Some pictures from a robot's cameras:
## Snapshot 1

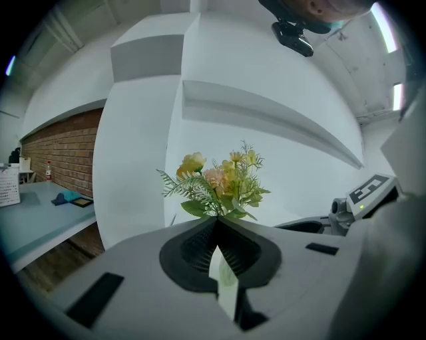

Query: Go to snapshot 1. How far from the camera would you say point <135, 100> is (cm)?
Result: 32.0 cm
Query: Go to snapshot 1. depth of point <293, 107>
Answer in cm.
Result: 49.9 cm
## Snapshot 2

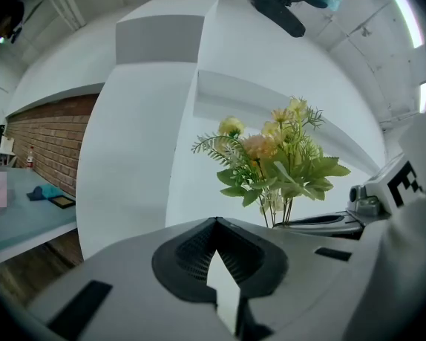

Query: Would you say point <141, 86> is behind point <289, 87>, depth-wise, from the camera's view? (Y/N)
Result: N
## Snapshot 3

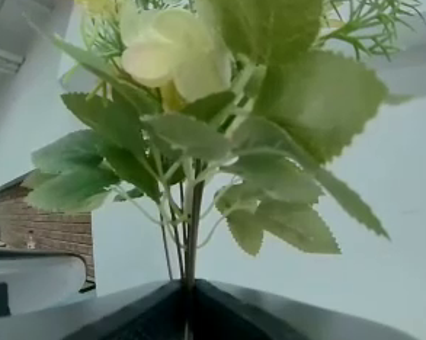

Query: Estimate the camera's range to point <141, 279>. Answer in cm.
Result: 58.5 cm
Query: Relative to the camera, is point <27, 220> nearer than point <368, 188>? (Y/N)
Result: N
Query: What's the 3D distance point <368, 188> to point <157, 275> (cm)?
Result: 57.7 cm
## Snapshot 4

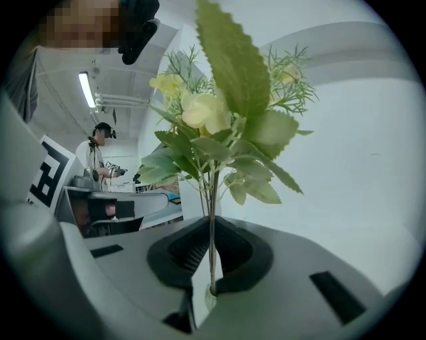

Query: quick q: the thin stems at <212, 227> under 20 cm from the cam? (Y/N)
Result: Y
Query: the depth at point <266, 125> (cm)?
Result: 7.6 cm
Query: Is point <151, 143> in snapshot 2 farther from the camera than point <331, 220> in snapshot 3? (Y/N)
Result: N
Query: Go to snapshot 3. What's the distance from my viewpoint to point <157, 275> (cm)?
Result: 55.8 cm
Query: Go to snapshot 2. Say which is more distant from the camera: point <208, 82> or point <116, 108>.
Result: Point <208, 82>
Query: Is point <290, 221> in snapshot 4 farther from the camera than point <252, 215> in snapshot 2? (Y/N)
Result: N
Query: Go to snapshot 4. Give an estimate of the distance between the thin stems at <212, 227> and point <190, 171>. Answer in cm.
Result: 6.3 cm
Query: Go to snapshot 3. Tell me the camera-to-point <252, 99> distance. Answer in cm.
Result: 9.0 cm
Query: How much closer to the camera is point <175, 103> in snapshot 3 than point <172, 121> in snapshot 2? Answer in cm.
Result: 23.0 cm
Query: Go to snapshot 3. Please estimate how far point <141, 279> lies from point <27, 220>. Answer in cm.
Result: 161.6 cm
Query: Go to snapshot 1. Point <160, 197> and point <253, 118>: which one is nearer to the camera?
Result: Point <160, 197>
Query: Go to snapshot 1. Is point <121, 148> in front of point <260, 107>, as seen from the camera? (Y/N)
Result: Y
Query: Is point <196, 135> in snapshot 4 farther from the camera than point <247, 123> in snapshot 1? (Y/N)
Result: N
